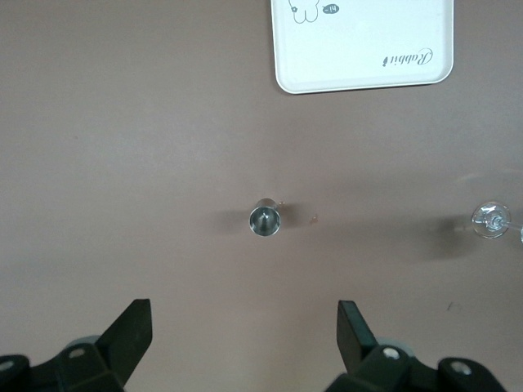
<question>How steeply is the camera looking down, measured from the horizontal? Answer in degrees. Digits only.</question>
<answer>83</answer>
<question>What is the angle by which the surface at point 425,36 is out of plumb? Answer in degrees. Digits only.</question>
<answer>89</answer>
